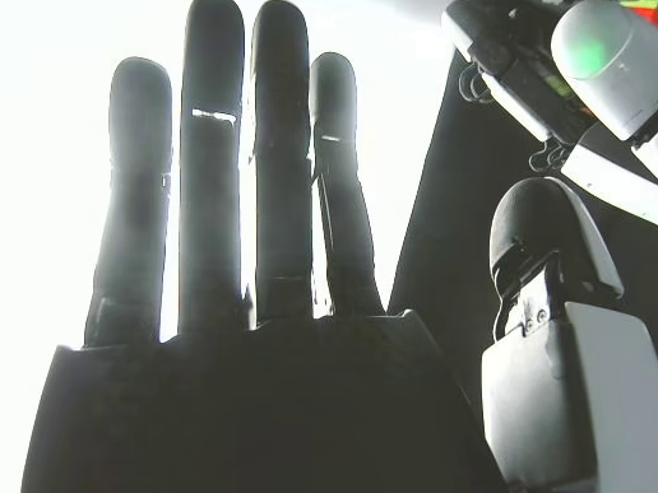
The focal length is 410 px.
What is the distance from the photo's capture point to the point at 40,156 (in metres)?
0.29

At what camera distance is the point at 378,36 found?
1.295ft

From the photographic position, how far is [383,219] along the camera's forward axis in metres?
0.49

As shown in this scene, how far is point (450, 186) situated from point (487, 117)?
0.312ft

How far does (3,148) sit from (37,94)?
42mm

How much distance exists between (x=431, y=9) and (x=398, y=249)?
0.27 m

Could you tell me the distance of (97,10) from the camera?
275 millimetres

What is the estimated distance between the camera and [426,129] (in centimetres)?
47.5

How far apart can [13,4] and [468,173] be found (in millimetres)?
462

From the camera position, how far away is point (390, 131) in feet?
1.47

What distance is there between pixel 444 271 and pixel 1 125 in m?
0.48

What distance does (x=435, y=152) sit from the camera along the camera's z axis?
493mm

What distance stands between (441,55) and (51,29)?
362 mm

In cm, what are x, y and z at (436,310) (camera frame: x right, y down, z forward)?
(14.9, 8.8, 55.1)

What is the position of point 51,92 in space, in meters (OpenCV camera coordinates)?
(-0.186, -0.103, 0.279)

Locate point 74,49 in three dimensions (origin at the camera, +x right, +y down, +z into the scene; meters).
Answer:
(-0.170, -0.132, 0.277)

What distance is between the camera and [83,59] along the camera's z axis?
282 mm

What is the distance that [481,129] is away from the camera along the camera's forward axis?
0.50m
